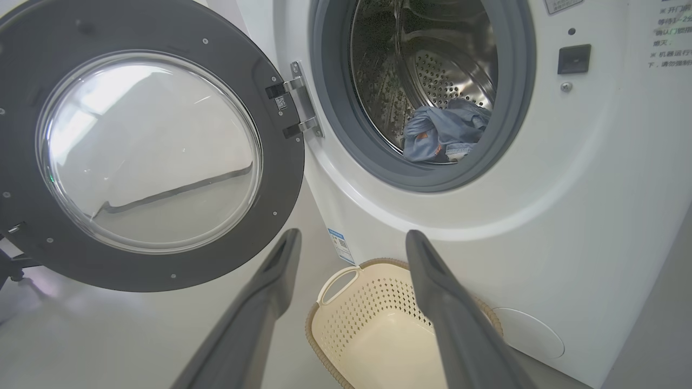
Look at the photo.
point column 597, row 282 distance from viewpoint - 28.2 centimeters
viewer distance to point column 566, row 347 - 36.0 centimeters
est. distance point column 597, row 282 to point column 181, row 73 - 60.2 centimeters
spatial distance point column 566, row 347 to point column 391, row 149 - 41.5 centimeters
point column 287, row 157 camera distance - 51.2 centimeters
point column 181, row 73 depth estimate - 38.7 centimeters
point column 266, row 139 distance to camera - 48.0 centimeters
